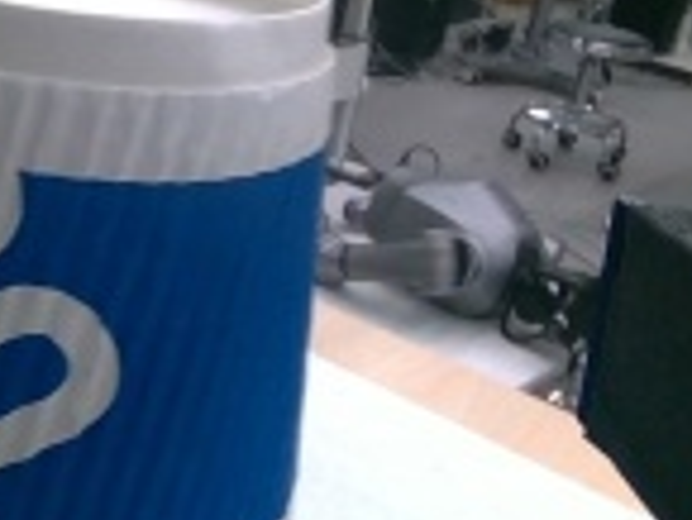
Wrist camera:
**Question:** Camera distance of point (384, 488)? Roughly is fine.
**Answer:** 0.66 meters

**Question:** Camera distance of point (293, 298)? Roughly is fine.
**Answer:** 0.13 meters

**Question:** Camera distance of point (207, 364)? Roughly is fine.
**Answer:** 0.12 meters

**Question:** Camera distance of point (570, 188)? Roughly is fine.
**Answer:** 3.28 meters

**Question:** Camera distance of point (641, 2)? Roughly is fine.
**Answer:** 5.02 meters

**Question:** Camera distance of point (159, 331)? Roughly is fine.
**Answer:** 0.11 meters

